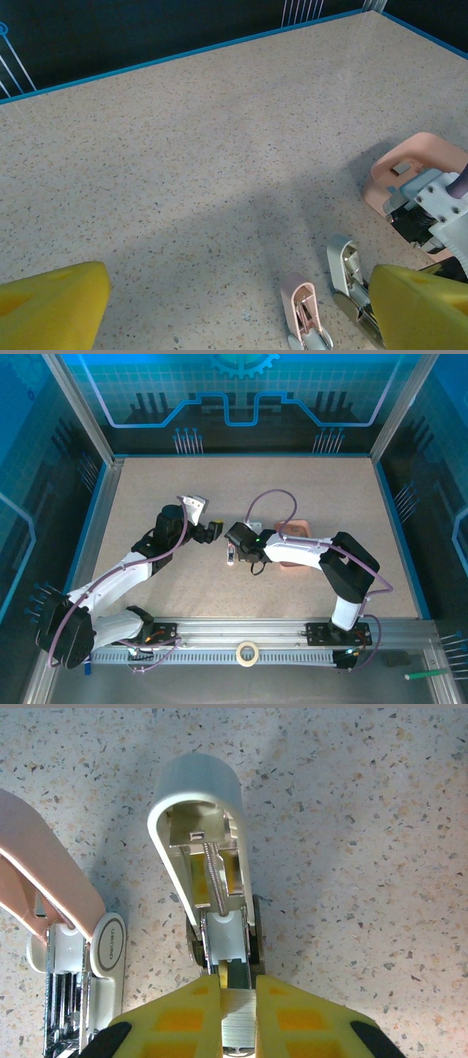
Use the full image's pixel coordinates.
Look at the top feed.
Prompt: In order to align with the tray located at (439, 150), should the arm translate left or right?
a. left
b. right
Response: b

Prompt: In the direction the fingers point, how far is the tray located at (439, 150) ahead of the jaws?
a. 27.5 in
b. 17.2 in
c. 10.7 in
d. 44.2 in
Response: c

